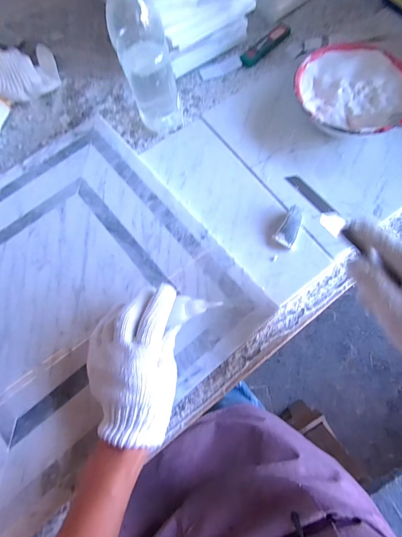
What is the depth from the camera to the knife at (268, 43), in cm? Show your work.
Edge pixels: (242, 64), (288, 25)
Real span parallel to the image plane ≈ 10.7 cm
Span in the image = sqrt((288 - 242)^2 + (64 - 25)^2) = 60 px
Focal length ≈ 290 px
Depth = focal length * real span / span in the image = 290 * 10.7 / 60 = 51.7 cm
